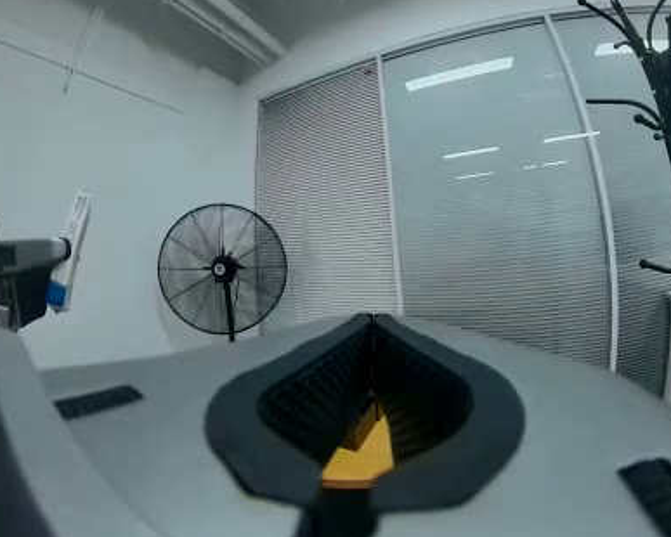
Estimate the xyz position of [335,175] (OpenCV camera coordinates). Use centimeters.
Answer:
(-1.0, -57.4, 157.1)

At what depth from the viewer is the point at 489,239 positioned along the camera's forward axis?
3.824 ft

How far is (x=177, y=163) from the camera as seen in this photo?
163.6 cm

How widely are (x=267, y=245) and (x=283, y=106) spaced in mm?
1073

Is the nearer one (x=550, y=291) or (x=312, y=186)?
(x=550, y=291)

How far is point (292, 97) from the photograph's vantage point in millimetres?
1691

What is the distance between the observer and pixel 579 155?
85.4 cm

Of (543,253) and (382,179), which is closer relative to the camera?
(543,253)

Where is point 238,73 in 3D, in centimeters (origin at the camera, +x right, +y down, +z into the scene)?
(-96.6, -169.5, 191.7)

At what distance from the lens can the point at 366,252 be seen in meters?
1.523

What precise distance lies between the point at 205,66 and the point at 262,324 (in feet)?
6.975

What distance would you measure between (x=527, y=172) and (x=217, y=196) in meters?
2.040

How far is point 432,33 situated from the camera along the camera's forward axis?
107.3 cm

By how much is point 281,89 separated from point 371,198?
3.854 feet

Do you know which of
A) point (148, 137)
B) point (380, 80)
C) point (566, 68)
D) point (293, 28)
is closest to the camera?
point (566, 68)

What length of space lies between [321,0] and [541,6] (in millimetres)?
1688

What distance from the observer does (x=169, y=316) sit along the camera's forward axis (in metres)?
1.650

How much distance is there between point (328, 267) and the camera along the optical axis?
167.2cm

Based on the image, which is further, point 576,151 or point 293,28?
point 293,28

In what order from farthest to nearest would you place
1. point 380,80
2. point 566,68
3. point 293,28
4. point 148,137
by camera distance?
point 293,28, point 148,137, point 380,80, point 566,68

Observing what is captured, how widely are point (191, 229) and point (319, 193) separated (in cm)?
81.8

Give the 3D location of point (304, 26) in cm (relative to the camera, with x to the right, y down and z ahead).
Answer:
(-33.6, -190.3, 154.3)

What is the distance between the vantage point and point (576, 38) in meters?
0.678
